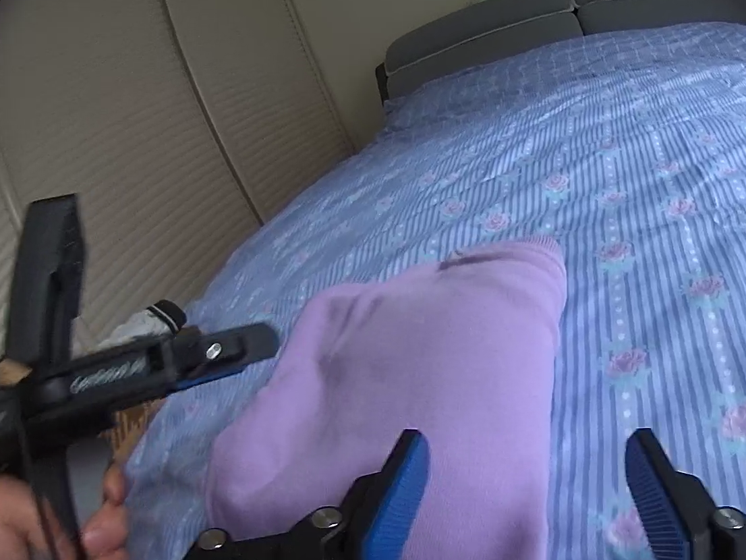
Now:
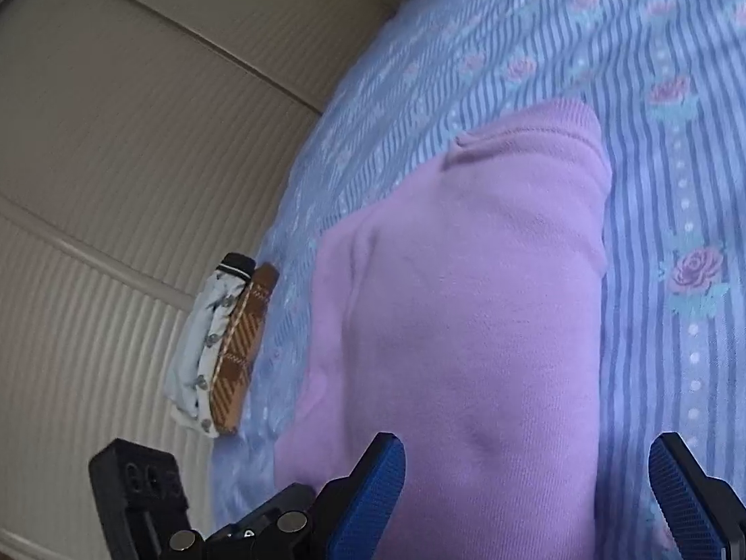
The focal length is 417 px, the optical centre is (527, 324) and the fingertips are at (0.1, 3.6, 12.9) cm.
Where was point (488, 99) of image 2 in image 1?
[465, 238]
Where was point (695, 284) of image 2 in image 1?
[626, 369]
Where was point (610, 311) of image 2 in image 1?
[559, 388]
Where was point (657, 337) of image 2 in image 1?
[598, 402]
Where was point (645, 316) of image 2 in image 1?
[587, 390]
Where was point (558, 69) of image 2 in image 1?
[529, 227]
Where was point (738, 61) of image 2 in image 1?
[666, 237]
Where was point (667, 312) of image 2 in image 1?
[605, 386]
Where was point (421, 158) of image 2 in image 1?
[396, 269]
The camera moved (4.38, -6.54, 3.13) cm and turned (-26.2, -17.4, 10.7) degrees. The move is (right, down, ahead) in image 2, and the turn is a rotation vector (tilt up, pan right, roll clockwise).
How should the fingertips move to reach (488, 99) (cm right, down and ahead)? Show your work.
In image 1: (465, 238)
Lens distortion: too large to triangulate
Depth by eye ≈ 24.7 cm
Right of the camera ≈ -2.6 cm
Down from the camera ≈ -15.0 cm
From the fingertips = (right, down, depth) − fingertips = (-2.6, -15.0, 24.7) − (0.1, 3.6, 12.9) = (-2.7, -18.6, 11.8) cm
Between the fingers? no
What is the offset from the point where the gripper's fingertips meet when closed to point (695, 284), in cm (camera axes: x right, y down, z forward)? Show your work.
In image 1: (626, 369)
Lens distortion: small
With the camera's turn undone = (626, 369) rotated by (26.2, 17.4, -10.7) degrees = (779, 125)
Shift in y = 125 − 284 = -159 px
Pixels from centre = 125 − 324 = -199 px
Depth = (focal length × move down − pixels from centre × move ahead) ÷ shift = (417 × (-6.54) − (-199) × 3.13) ÷ (-159) = (-2727.18 − (-622.87)) ÷ (-159) = -2104.31 ÷ (-159) = 13.2 cm
Right of the camera ≈ 5.7 cm
Down from the camera ≈ -1.4 cm
From the fingertips = (right, down, depth) − fingertips = (5.7, -1.4, 13.2) − (0.1, 3.6, 12.9) = (5.6, -5.0, 0.3) cm
Between the fingers? no
